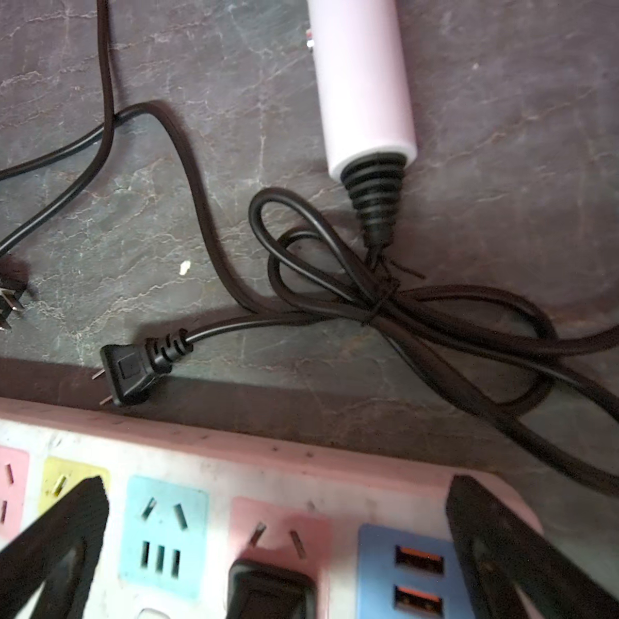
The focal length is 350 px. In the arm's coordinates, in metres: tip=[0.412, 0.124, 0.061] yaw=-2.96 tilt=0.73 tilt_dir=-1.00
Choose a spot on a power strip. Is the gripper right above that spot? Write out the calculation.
Power strip: at (161, 442)
Spot straight below the gripper: (295, 482)
Gap right in the image ≈ -0.052 m
Gap up in the image ≈ 0.009 m
Image right, in the arm's axes = (cos(yaw), sin(yaw)) = (cos(-2.96), sin(-2.96)) = (-0.984, -0.181)
Image up, in the arm's axes = (-sin(yaw), cos(yaw)) = (0.181, -0.984)
Move = gap right × image right + gap up × image up = -0.052 × (-0.984, -0.181) + 0.009 × (0.181, -0.984) = (0.053, 0.001) m
Target = tip + move = (0.412, 0.124) + (0.053, 0.001) = (0.465, 0.125) m
Distance to move = √(0.053² + 0.001²) = 0.053 m
Lined up (within 0.02 m)? 0.053 ≥ 0.02, so no
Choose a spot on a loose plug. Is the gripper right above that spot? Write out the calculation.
Loose plug: at (130, 372)
Spot straight below the gripper: (295, 482)
Gap right in the image ≈ -0.079 m
Gap up in the image ≈ 0.033 m
Image right, in the arm's axes = (cos(yaw), sin(yaw)) = (cos(-2.96), sin(-2.96)) = (-0.984, -0.181)
Image up, in the arm's axes = (-sin(yaw), cos(yaw)) = (0.181, -0.984)
Move = gap right × image right + gap up × image up = -0.079 × (-0.984, -0.181) + 0.033 × (0.181, -0.984) = (0.084, -0.018) m
Target = tip + move = (0.412, 0.124) + (0.084, -0.018) = (0.496, 0.106) m
Distance to move = √(0.084² + (-0.018)²) = 0.086 m
Lined up (within 0.02 m)? 0.086 ≥ 0.02, so no
